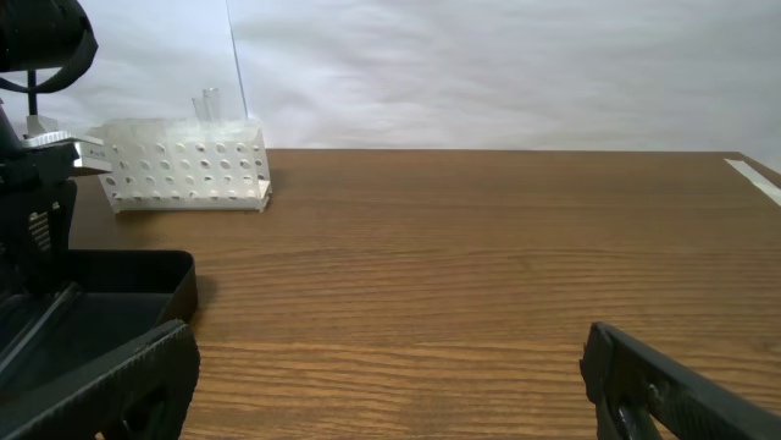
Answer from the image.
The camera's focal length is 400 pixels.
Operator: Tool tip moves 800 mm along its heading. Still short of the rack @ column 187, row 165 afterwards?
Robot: No
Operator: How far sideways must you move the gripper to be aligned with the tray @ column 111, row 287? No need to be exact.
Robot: Measured sideways from the fingers, the position of the tray @ column 111, row 287 is 25 cm to the left.
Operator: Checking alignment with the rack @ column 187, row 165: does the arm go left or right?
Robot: In this image, the rack @ column 187, row 165 sits on the gripper's left.
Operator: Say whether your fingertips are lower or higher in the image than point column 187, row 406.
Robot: In the image, the fingertips appear higher than point column 187, row 406.
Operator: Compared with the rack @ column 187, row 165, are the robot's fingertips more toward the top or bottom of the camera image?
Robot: The robot's fingertips are closer to the bottom edge than the rack @ column 187, row 165.
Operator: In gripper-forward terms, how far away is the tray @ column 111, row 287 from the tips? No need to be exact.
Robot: The tray @ column 111, row 287 lies ahead of the gripper tips, along the gripper axis, by 20 cm.
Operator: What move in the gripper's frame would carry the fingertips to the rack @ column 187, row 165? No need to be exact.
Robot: Using the gripper's own axes, the move from the fingertips to the rack @ column 187, row 165 is 23 cm to the left, 8 cm down and 35 cm forward.
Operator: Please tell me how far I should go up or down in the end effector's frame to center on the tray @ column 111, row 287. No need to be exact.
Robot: For the arm to point straight at the tray @ column 111, row 287, its up/down shift in the gripper frame is 14 cm down.
